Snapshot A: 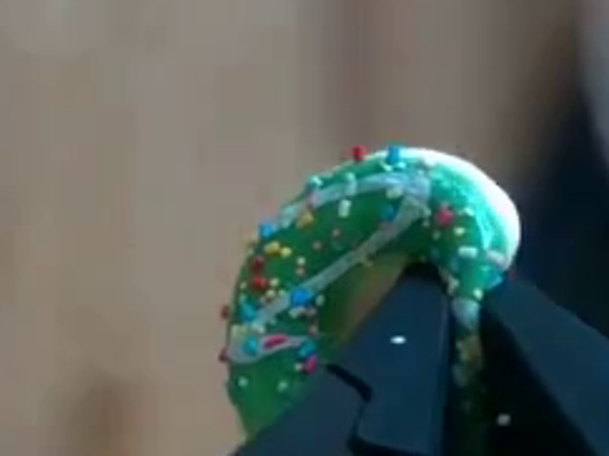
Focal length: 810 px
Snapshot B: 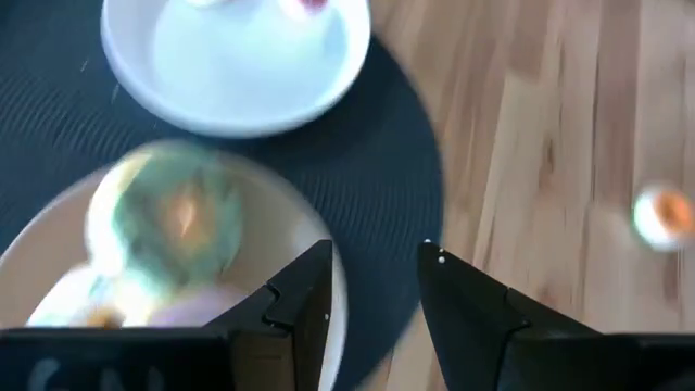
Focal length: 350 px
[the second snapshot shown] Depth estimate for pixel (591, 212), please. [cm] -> 29.3 cm
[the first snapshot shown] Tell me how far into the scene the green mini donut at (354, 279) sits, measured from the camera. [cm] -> 10.1 cm
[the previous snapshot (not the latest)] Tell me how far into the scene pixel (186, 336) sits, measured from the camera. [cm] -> 22.1 cm
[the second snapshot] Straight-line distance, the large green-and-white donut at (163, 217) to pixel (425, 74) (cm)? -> 23.5 cm
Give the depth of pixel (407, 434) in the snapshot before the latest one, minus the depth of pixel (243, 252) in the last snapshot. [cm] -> -16.7 cm
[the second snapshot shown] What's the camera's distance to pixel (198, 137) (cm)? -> 25.8 cm
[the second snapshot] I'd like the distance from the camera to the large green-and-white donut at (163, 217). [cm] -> 18.0 cm
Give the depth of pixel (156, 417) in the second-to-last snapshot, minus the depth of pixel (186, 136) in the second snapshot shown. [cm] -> -3.7 cm
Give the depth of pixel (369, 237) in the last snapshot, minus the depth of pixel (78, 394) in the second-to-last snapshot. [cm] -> 3.6 cm
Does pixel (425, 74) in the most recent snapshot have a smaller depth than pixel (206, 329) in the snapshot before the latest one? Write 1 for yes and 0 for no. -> 0
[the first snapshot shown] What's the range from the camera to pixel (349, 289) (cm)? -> 10.2 cm
